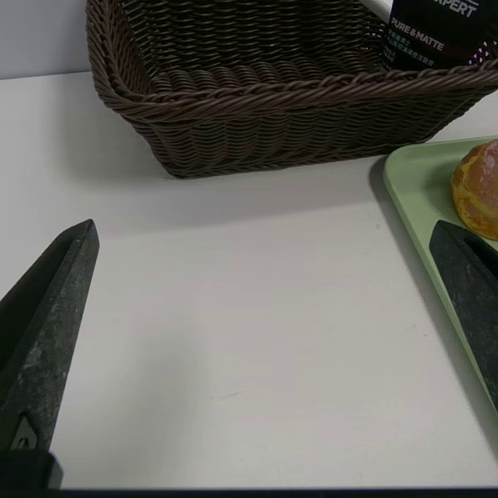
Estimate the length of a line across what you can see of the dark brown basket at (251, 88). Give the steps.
True span ≈ 25.8 cm
Opposite edges: (96, 88), (496, 88)
Span in the image = 496 − 96 = 400 px
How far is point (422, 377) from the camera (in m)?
0.265
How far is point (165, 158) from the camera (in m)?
0.335
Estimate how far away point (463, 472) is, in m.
0.236
